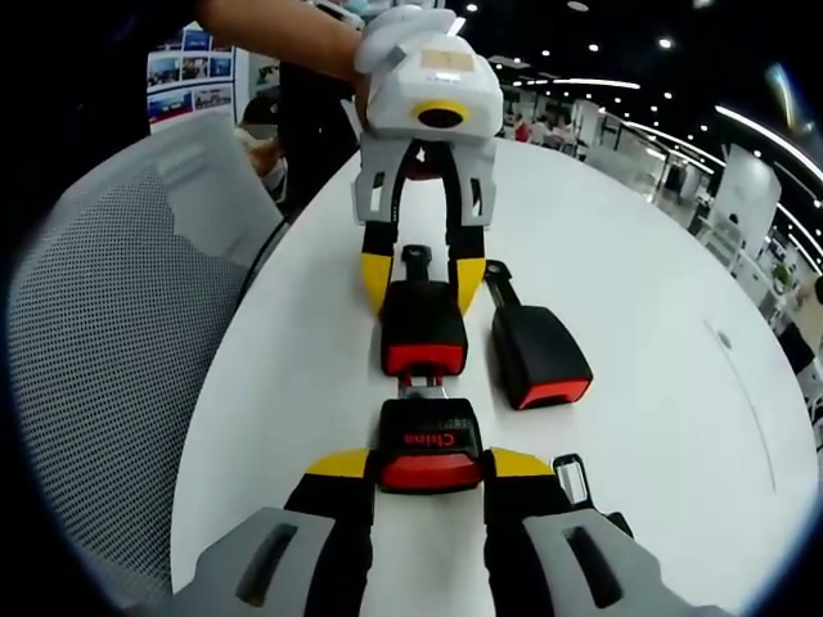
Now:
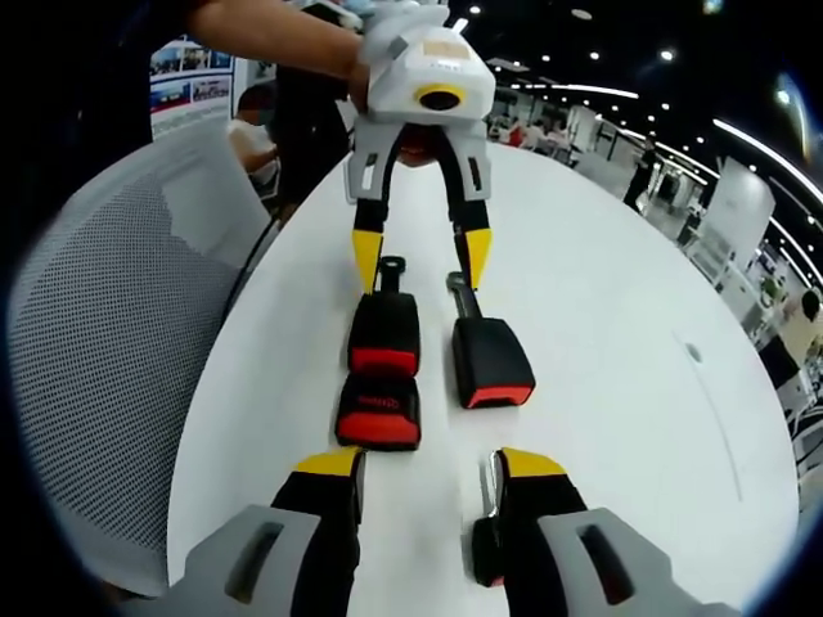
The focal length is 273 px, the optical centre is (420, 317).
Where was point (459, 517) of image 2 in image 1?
hidden
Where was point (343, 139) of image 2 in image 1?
[351, 139]
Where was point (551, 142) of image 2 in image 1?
[556, 137]
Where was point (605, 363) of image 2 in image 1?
[646, 352]
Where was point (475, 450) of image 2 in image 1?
hidden
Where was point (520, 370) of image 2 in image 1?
[575, 364]
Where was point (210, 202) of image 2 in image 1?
[214, 194]
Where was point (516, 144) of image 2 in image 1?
[523, 140]
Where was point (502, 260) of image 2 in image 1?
[531, 248]
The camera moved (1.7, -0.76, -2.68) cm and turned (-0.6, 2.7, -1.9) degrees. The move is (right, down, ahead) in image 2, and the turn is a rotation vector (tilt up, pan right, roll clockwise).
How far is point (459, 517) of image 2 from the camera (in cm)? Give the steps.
Same point in image 1: hidden, so can't triangulate
Estimated depth ≈ 13.0 cm
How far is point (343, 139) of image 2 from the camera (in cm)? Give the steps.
Same point in image 1: (351, 139)
Lens distortion: too large to triangulate
Estimated depth ≈ 87.1 cm
